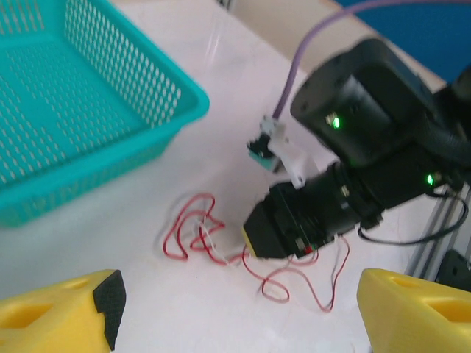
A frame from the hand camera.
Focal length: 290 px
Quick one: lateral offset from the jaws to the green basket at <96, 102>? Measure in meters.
left 0.20
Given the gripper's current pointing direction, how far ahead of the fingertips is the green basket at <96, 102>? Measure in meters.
0.34
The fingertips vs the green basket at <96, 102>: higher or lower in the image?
lower
